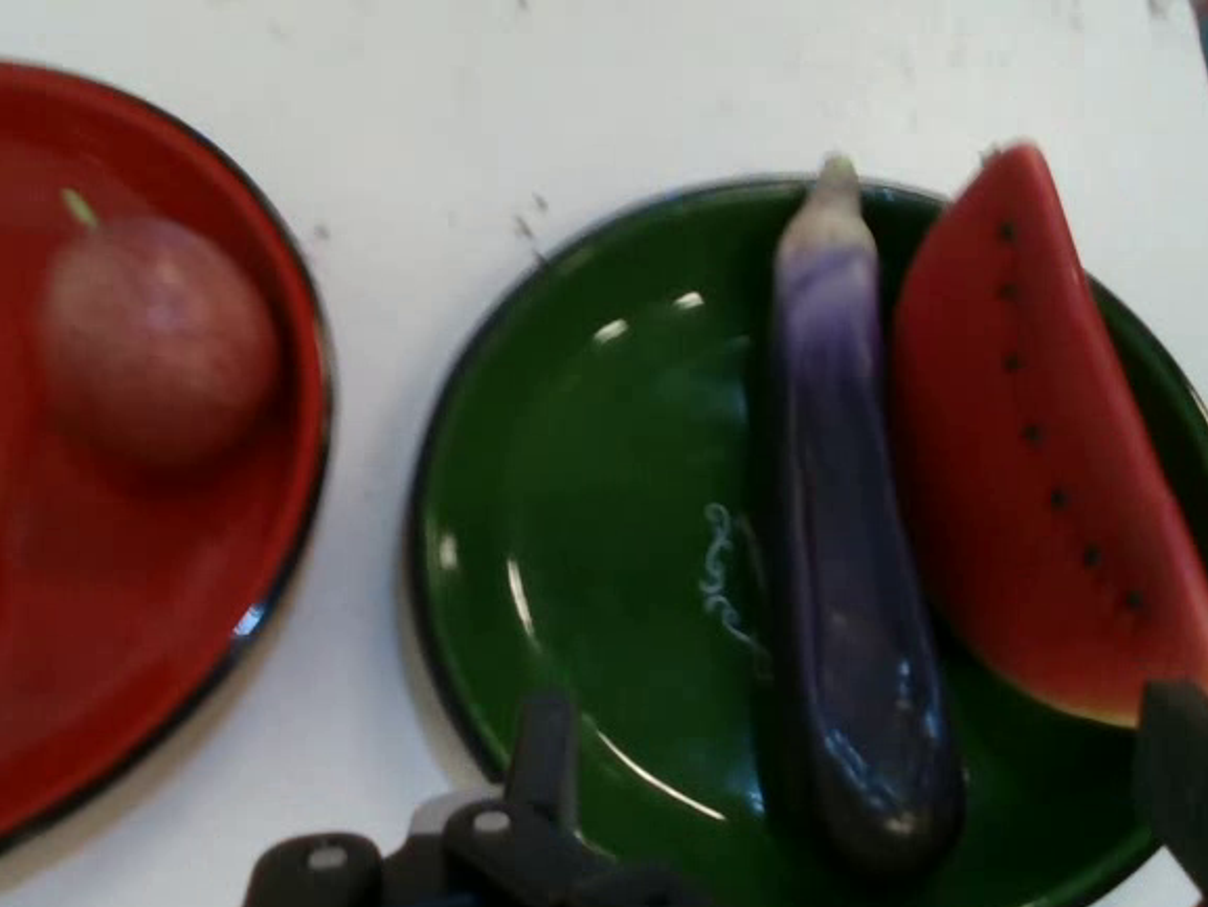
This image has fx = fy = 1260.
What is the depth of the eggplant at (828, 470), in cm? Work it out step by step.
Physical size ~ 18.0 cm
Edges: (788, 227), (895, 874)
Size in the image = sqrt((895 - 788)**2 + (874 - 227)**2) = 656 px
Distance = focal length * physical size / size in the image = 1260 * 18.0 / 656 = 34.6 cm
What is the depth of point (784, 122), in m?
0.426
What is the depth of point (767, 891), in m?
0.316
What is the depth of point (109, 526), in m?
0.352
